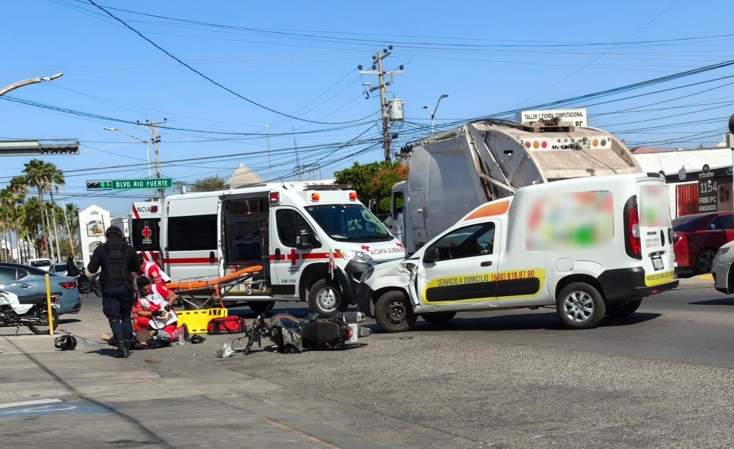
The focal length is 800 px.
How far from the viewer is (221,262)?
18062 mm

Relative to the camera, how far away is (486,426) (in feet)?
22.2

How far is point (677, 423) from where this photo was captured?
629 cm

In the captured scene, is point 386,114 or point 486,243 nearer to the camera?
point 486,243

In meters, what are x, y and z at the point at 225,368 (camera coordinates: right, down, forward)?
(-1.93, 1.96, 10.84)

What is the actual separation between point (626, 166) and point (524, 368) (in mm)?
8512

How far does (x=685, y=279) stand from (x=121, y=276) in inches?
555

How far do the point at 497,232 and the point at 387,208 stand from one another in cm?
2825

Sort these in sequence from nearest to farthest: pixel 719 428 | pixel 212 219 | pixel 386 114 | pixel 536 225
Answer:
pixel 719 428, pixel 536 225, pixel 212 219, pixel 386 114

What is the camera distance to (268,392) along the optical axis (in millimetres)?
8930

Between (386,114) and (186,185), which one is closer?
(186,185)

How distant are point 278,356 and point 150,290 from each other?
320 cm

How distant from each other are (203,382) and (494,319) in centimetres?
616

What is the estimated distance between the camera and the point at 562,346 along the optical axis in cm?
1039

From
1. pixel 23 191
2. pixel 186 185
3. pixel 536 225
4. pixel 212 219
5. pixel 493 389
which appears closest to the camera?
pixel 493 389

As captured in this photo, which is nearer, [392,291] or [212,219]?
[392,291]

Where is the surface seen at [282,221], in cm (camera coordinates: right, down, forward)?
(-178, -7, 1678)

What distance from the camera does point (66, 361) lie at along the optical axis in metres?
12.2

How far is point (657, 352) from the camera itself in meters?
9.49

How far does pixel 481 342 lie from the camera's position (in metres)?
11.4

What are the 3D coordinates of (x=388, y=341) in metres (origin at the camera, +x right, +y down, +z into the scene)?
(0.33, 1.79, 12.19)

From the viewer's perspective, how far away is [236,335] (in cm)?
1452

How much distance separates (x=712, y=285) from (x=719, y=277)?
4762 millimetres
